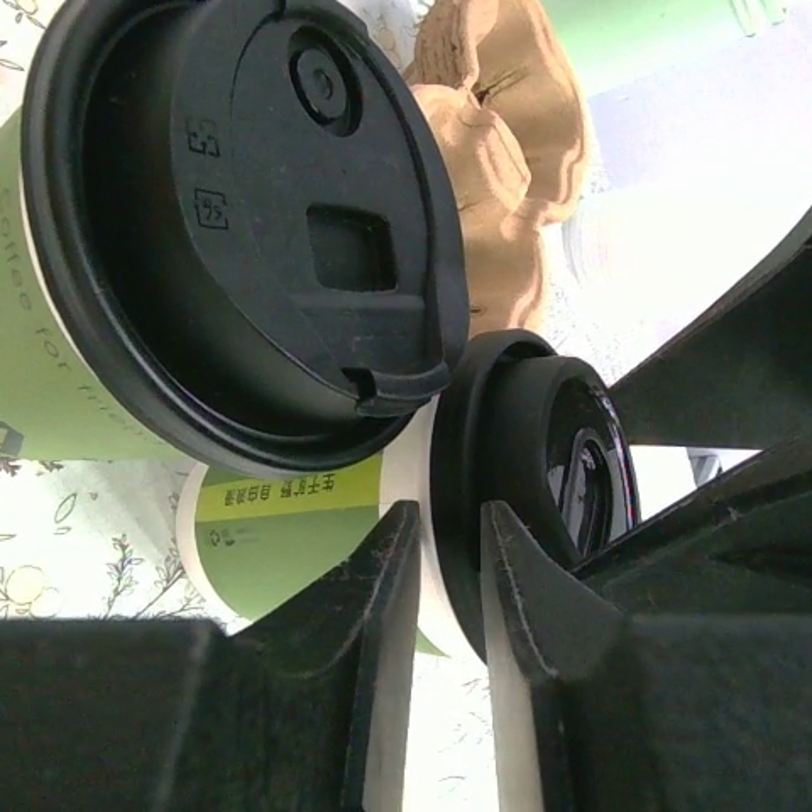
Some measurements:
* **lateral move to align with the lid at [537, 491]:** 2 centimetres right
